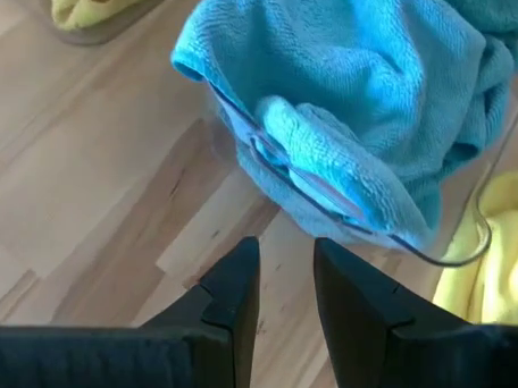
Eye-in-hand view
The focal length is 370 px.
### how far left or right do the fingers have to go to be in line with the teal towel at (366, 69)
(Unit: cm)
right 4.4 cm

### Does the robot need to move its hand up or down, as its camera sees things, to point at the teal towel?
up

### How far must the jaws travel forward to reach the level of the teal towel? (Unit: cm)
9.7 cm

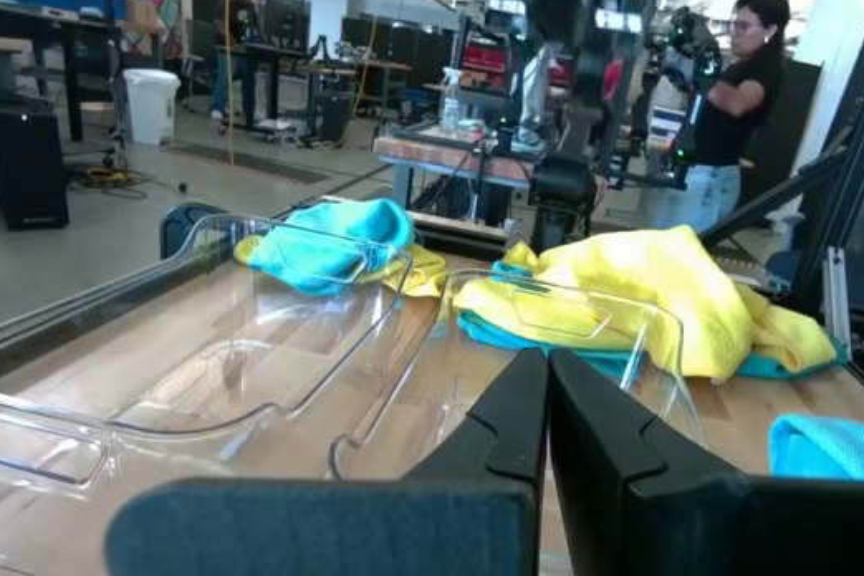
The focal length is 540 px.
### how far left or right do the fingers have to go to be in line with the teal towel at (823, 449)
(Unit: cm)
right 19.6 cm

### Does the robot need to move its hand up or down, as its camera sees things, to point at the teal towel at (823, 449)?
down

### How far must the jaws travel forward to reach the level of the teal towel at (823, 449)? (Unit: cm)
18.9 cm

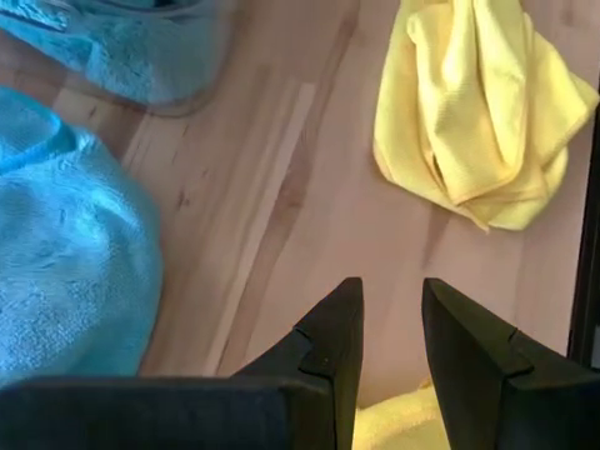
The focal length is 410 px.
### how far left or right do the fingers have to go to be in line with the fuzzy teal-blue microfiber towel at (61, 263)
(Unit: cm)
left 14.5 cm

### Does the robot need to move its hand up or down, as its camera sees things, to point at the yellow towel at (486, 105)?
up

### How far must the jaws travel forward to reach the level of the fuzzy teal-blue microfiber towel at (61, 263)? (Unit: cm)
6.7 cm

